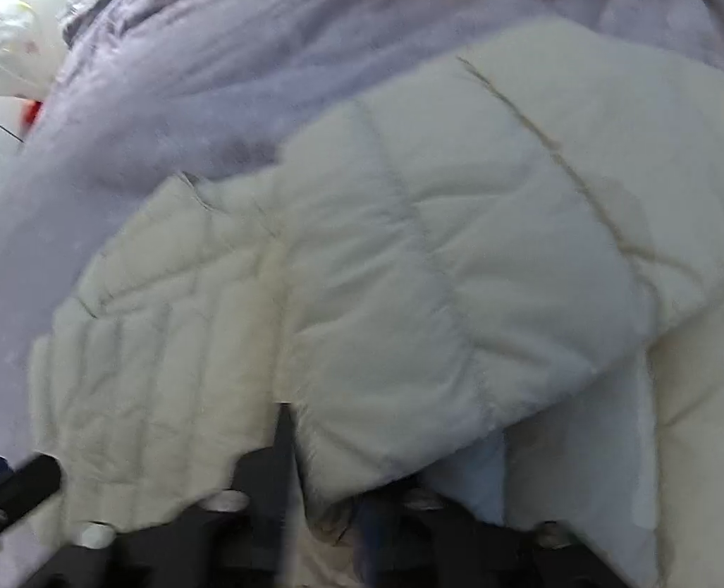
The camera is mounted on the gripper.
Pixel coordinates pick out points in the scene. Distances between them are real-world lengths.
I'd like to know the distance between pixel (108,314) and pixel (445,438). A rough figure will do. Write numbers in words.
Twenty-six centimetres
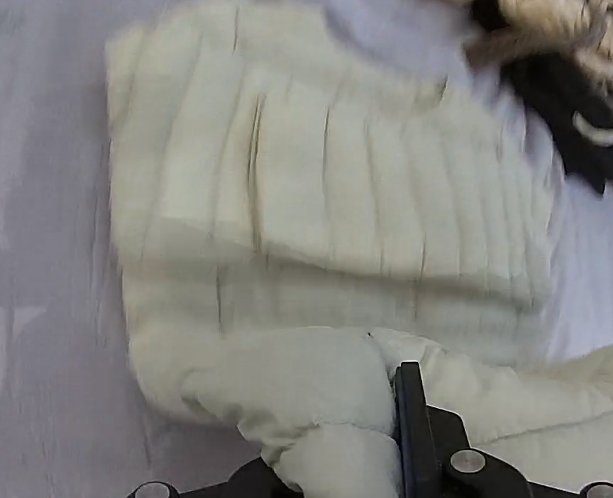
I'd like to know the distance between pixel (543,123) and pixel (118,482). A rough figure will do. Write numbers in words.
Seventy centimetres
